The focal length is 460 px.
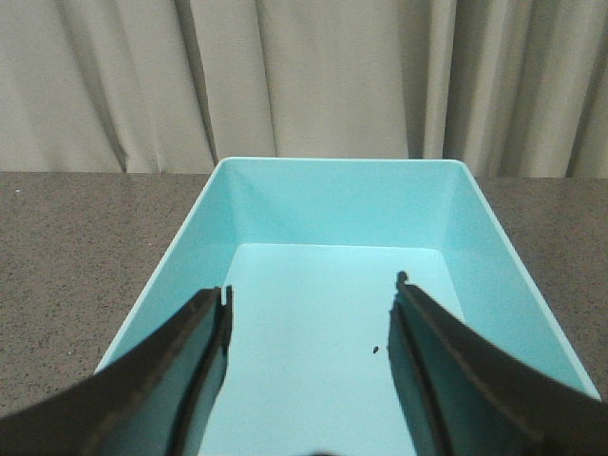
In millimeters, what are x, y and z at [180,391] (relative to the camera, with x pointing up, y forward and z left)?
(-34, 85, 23)

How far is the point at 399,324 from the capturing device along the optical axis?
11.2cm

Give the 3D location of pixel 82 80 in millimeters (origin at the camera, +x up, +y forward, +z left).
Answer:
(166, 617, 292)

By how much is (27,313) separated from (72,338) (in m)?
0.065

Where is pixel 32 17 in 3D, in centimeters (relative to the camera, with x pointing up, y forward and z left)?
(23.1, 57.3, 33.2)

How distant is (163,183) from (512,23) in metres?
0.501

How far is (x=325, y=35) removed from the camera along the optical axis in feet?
1.898

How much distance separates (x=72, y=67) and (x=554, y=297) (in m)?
0.615

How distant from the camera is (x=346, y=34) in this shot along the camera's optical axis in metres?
0.568

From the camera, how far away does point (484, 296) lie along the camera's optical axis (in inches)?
14.15

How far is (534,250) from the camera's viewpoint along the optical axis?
1.639 feet

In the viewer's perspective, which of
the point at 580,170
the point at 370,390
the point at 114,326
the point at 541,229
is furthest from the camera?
the point at 580,170

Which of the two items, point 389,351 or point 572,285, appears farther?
point 572,285

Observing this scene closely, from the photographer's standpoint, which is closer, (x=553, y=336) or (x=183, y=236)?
(x=553, y=336)

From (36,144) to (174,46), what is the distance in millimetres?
264

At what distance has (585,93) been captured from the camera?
0.610 metres

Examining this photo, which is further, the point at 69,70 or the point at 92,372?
the point at 69,70

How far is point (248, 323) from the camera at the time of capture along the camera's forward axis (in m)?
0.404

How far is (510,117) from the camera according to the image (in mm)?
657

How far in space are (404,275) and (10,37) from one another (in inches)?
21.97

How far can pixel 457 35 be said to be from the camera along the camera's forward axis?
59.6 cm

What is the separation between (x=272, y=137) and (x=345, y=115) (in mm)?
103

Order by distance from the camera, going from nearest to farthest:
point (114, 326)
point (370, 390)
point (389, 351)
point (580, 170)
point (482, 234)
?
point (389, 351), point (370, 390), point (482, 234), point (114, 326), point (580, 170)
